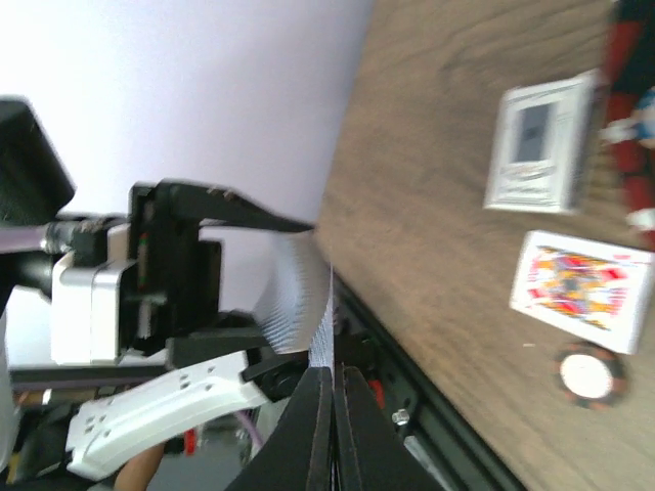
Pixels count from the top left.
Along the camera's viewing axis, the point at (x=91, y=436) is 38.8 centimetres out.
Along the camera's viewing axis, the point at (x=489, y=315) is 33.0 centimetres out.
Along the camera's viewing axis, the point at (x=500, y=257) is 32.4 centimetres out.
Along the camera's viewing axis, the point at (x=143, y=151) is 57.9 centimetres out.
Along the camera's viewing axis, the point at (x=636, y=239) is 23.6 centimetres out.
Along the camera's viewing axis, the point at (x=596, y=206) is 25.9 centimetres out.
